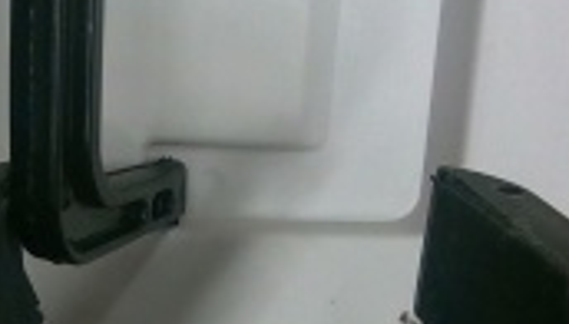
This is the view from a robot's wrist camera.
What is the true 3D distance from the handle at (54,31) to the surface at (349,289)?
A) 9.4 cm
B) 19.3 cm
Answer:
A
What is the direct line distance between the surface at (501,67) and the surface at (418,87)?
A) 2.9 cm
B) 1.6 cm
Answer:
B
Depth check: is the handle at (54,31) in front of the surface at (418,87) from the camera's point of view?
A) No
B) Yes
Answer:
B
